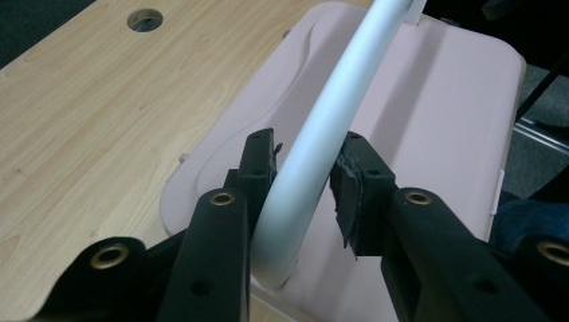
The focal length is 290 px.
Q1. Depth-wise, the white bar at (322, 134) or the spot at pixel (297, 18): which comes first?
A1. The white bar at (322, 134).

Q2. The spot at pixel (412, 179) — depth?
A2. Approximately 19.8 cm.

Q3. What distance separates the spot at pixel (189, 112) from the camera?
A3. Approximately 35.2 cm.

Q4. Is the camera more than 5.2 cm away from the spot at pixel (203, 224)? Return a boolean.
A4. True

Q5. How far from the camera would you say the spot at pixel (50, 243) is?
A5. Approximately 27.6 cm.

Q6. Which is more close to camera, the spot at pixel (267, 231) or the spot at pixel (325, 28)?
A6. The spot at pixel (267, 231).

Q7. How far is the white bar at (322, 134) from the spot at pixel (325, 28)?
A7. Approximately 18.5 cm.

